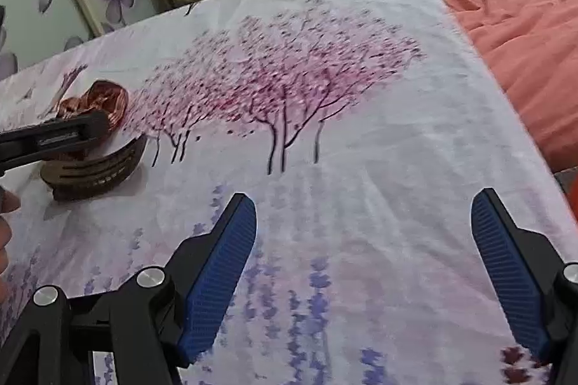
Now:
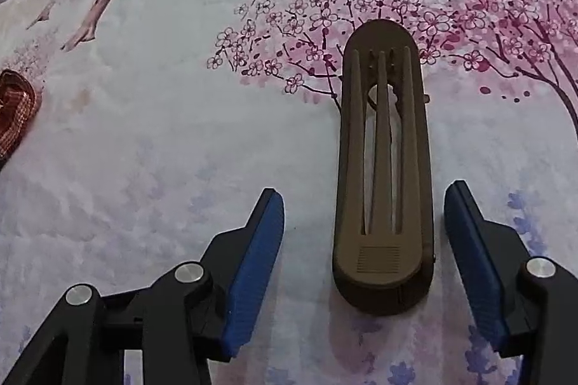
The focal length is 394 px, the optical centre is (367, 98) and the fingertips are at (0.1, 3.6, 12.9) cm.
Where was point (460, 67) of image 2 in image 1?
[224, 119]
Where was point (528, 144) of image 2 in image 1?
[238, 160]
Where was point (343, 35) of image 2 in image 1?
[176, 106]
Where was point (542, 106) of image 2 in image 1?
[257, 138]
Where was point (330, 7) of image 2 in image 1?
[176, 90]
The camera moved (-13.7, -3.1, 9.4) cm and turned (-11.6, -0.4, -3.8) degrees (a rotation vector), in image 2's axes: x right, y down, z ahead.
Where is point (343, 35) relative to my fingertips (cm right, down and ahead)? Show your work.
Same point in image 1: (176, 106)
Lens distortion: too large to triangulate
Depth ≈ 18.7 cm
Right of the camera = (x − centre x) × depth ÷ focal length = (343 − 367) × 18.7 ÷ 394 = -1.1 cm
Down from the camera = (y − centre y) × depth ÷ focal length = (35 − 98) × 18.7 ÷ 394 = -3.0 cm
Offset = (right, down, depth) − fingertips = (-1.1, -3.0, 18.7) − (0.1, 3.6, 12.9) = (-1.2, -6.6, 5.8) cm
Between the fingers? no
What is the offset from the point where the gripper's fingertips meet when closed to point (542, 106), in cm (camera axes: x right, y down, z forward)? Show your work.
Same point in image 1: (257, 138)
Lens distortion: large, but it mostly cancels out here
With the camera's turn undone = (257, 138) rotated by (11.6, 0.4, 3.8) degrees = (260, 51)
Disparity in x = 260 − 542 = -282 px
Pixels from centre = 260 − 367 = -107 px
Depth = (focal length × move right − pixels from centre × move ahead) ÷ disparity = (394 × (-13.7) − (-107) × 9.4) ÷ (-282) = (-5397.8 − (-1005.8)) ÷ (-282) = -4392 ÷ (-282) = 15.6 cm
Right of the camera ≈ 7.5 cm
Down from the camera ≈ 0.3 cm
Offset = (right, down, depth) − fingertips = (7.5, 0.3, 15.6) − (0.1, 3.6, 12.9) = (7.4, -3.3, 2.7) cm
Between the fingers? no
